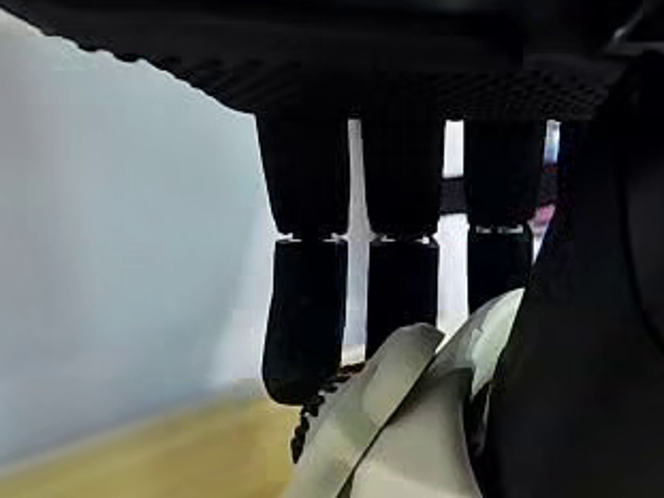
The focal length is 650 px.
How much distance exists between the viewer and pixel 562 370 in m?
0.063

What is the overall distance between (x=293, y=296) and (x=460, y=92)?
0.276 ft

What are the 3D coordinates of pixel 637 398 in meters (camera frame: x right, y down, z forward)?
(0.028, 0.014, 0.057)

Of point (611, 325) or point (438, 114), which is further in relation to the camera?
point (438, 114)

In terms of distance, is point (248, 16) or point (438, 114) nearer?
point (248, 16)

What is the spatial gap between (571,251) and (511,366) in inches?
0.79

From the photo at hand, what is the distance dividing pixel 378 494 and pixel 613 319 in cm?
4.6

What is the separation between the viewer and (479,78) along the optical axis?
0.076 meters

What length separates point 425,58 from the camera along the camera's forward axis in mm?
60

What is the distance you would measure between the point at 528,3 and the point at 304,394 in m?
0.114

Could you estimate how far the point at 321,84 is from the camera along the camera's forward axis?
8.5 centimetres

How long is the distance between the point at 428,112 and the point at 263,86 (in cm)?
2.2

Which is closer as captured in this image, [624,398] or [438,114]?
[624,398]

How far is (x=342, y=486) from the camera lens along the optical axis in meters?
0.099

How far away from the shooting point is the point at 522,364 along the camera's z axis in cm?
7.1

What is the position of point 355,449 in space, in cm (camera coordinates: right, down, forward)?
(0.4, 3.0, 9.9)

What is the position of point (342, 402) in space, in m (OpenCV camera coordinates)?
(0.002, 0.025, 0.108)

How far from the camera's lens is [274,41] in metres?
0.062

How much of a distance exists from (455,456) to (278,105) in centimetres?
5.3

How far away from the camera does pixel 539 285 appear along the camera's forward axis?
0.068 m

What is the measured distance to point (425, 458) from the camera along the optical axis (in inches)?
3.36
